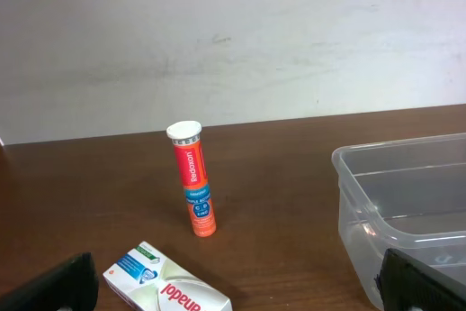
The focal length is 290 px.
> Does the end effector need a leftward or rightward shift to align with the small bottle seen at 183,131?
With respect to the fingers, the small bottle seen at 183,131 is located on the left.
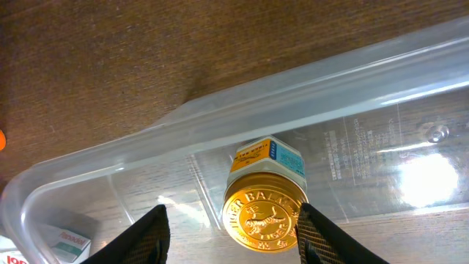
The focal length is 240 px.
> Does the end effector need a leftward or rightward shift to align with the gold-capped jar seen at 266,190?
With respect to the fingers, the gold-capped jar seen at 266,190 is located on the right.
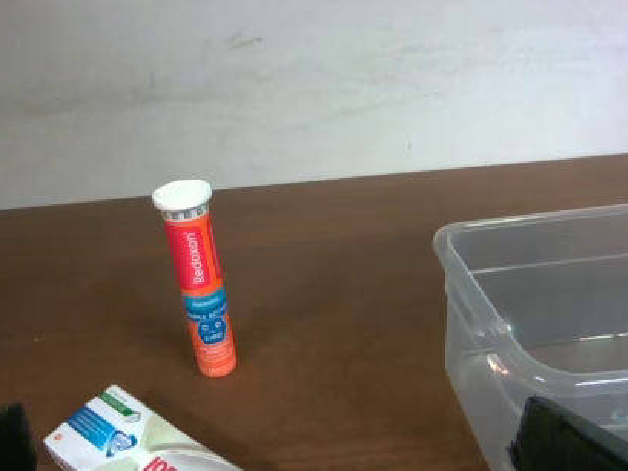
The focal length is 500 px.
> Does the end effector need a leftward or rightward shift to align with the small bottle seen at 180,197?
With respect to the fingers, the small bottle seen at 180,197 is located on the left.
